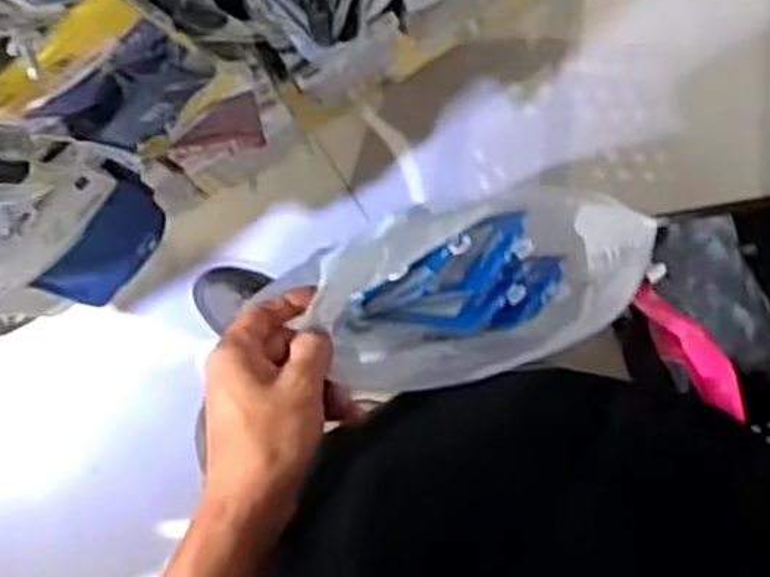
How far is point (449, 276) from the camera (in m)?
0.620
